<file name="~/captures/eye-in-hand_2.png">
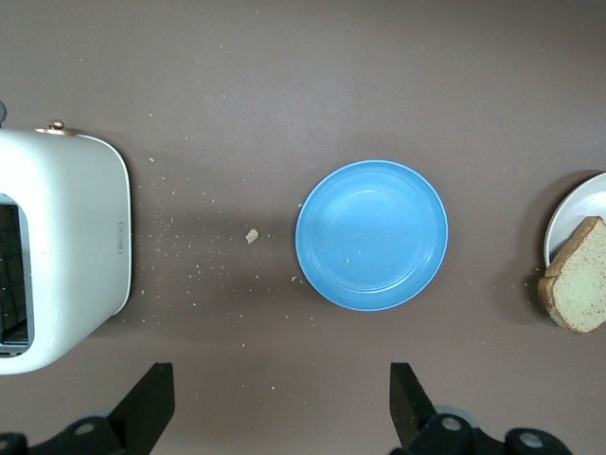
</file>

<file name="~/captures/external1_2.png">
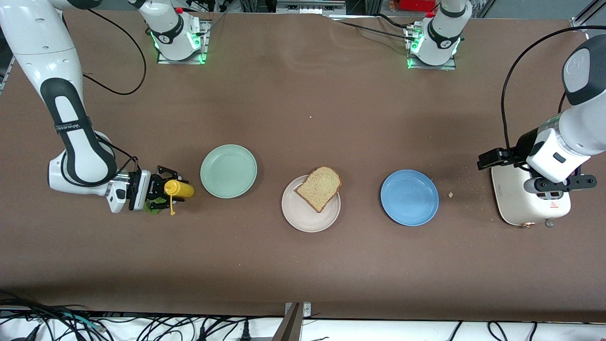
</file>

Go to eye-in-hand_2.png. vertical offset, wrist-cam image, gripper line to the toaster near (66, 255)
0.026 meters up
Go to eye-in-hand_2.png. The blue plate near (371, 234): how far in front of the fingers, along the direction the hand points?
0.327 meters
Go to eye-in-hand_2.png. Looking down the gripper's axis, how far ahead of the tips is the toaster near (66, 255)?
0.166 meters
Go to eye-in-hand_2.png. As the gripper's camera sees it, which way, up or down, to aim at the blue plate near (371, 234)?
up
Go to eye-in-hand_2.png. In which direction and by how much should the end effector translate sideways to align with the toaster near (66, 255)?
0.206 meters to the left
